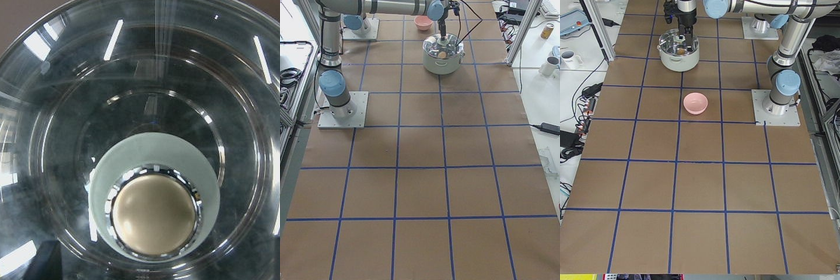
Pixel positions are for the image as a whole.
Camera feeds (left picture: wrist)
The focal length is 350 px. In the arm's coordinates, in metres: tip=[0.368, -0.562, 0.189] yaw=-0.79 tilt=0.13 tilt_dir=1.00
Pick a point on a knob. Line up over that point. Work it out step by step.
Knob: at (156, 217)
Going straight down, the gripper lands at: (165, 246)
Offset right in the image ≈ -0.004 m
Offset up in the image ≈ 0.017 m
Image right, in the arm's axes = (cos(yaw), sin(yaw)) = (cos(-0.79), sin(-0.79)) = (0.704, -0.710)
Image up, in the arm's axes = (-sin(yaw), cos(yaw)) = (0.710, 0.704)
Move = offset right × image right + offset up × image up = -0.004 × (0.704, -0.710) + 0.017 × (0.710, 0.704) = (0.009, 0.015) m
New position = tip + move = (0.368, -0.562) + (0.009, 0.015) = (0.377, -0.547) m
Length of the move = √(0.009² + 0.015²) = 0.017 m
Already lined up (within 0.02 m)? 0.017 < 0.02, so yes
